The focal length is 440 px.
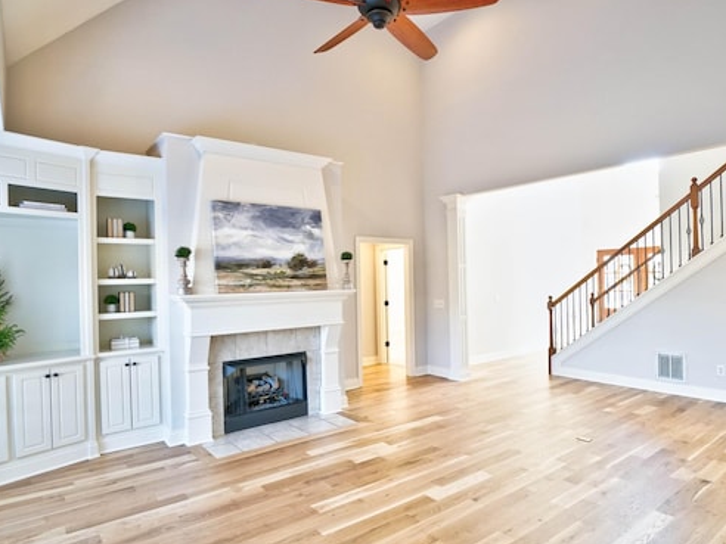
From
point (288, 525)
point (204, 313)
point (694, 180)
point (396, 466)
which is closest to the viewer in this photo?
point (288, 525)

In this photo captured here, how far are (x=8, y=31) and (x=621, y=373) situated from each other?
25.6ft

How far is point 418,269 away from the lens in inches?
284

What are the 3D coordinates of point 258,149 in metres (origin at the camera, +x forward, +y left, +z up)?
(4.99, 1.14, 1.35)

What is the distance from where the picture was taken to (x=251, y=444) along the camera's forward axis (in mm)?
4392

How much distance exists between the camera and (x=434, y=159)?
7146mm

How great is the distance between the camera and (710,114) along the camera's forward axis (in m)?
4.26

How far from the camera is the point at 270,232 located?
4934mm

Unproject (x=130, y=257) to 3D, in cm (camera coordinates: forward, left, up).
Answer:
(481, 244, 15)

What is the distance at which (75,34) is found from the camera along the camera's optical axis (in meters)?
4.63

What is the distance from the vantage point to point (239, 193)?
190 inches

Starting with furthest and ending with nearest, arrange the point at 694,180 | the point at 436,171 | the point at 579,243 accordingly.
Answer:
the point at 579,243 > the point at 436,171 > the point at 694,180

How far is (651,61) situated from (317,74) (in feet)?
13.4

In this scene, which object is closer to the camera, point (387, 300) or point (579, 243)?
point (387, 300)

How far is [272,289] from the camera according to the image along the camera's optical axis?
16.0 ft

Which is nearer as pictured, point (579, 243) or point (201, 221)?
point (201, 221)

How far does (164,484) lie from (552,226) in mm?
8838

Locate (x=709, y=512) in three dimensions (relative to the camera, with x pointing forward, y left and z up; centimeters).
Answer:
(282, -229, -159)

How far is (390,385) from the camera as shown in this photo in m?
6.51

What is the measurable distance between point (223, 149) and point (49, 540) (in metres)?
3.57

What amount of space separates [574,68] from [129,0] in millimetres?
5097

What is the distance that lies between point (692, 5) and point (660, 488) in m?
4.60
